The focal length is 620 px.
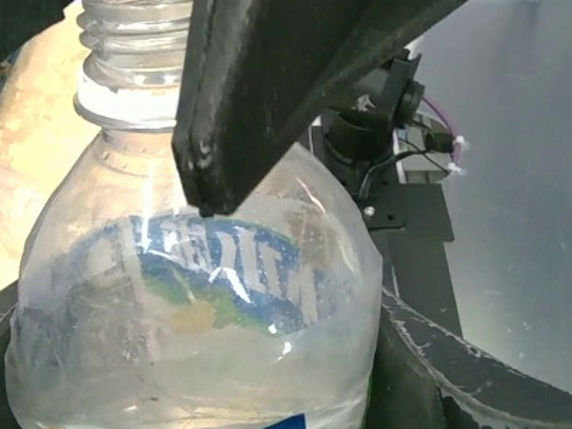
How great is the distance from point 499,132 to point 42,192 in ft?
1.552

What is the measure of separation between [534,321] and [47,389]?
527 mm

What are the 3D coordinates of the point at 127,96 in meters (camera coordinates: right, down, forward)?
(-0.024, -0.018, 0.090)

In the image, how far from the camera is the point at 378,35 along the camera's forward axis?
0.313ft

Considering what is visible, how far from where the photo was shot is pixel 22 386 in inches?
3.76

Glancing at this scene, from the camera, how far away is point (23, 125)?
2.095 ft

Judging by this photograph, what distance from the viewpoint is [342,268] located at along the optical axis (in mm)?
99

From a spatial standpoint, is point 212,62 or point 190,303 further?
point 190,303

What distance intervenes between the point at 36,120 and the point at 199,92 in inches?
25.15

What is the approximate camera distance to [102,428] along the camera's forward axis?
9.1cm

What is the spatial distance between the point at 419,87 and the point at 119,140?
47.2cm

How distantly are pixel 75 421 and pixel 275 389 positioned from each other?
0.099 ft

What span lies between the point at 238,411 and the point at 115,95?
0.163 feet

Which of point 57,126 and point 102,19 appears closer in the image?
point 102,19

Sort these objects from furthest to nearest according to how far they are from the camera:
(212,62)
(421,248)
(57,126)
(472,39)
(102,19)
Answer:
1. (472,39)
2. (57,126)
3. (421,248)
4. (102,19)
5. (212,62)

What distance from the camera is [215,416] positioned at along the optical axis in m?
0.090

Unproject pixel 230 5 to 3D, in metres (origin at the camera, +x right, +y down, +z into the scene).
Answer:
(-0.006, -0.023, 0.066)

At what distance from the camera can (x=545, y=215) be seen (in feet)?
2.009

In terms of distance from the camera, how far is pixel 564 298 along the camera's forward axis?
0.566 meters

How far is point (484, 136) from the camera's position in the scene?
2.172 feet

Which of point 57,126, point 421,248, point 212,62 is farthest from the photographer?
point 57,126

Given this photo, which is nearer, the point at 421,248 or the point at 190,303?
the point at 190,303

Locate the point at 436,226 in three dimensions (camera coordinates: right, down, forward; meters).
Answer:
(0.141, 0.010, 0.597)
